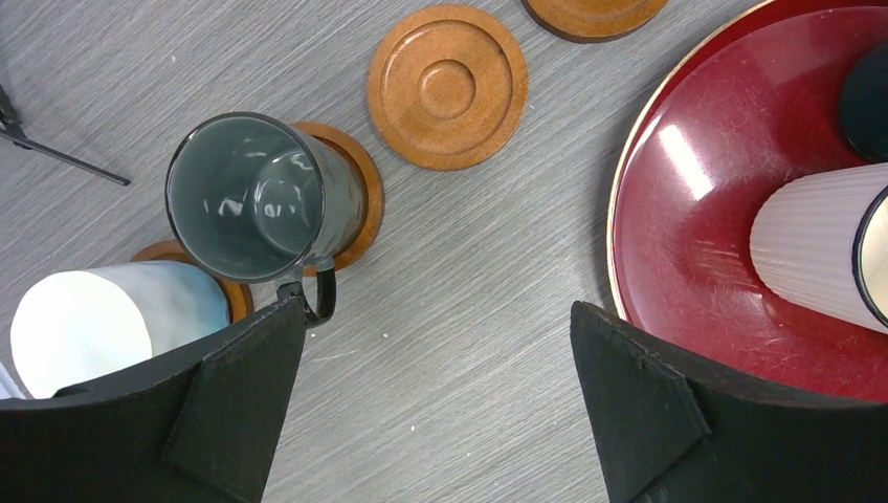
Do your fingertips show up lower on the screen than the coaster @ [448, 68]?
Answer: yes
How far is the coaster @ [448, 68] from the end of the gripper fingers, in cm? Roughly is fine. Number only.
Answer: 21
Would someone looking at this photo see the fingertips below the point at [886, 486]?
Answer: no
